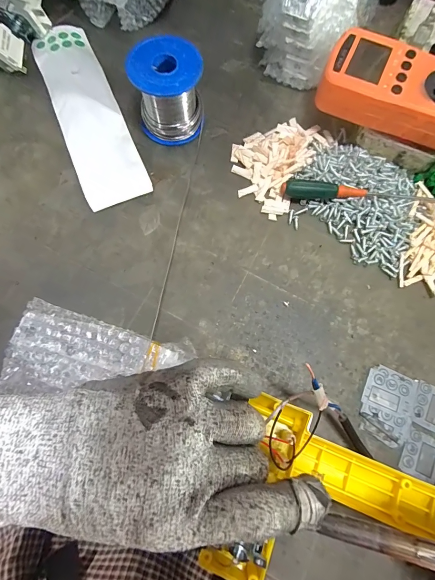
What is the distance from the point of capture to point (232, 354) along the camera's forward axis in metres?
0.260

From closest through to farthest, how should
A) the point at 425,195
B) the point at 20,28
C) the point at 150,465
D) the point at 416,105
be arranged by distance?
the point at 150,465, the point at 416,105, the point at 425,195, the point at 20,28

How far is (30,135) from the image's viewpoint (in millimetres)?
307

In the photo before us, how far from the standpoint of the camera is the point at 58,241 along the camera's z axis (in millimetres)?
281

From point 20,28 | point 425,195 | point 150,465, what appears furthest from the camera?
point 20,28

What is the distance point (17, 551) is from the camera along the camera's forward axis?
0.317 metres

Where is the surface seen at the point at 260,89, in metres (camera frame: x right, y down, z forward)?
(0.046, -0.216, 0.331)

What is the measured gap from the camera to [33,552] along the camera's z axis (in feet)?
1.071

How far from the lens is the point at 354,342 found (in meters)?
0.266

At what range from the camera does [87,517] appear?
134 millimetres

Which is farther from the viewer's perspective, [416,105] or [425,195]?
[425,195]

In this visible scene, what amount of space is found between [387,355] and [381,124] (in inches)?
7.85

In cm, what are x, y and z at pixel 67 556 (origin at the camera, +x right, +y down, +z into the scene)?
(-15.4, 27.4, 31.7)

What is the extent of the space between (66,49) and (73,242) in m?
0.216

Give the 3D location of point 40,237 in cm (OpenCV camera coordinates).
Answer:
(-16.1, -4.8, 28.1)

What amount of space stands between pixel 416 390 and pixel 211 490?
20.5 centimetres

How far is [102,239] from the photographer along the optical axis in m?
0.283

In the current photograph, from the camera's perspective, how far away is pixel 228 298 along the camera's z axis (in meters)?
0.272

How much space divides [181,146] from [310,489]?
0.302 metres

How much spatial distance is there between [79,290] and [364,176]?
0.277 meters

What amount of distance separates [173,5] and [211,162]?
0.211 m

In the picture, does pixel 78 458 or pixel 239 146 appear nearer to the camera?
pixel 78 458
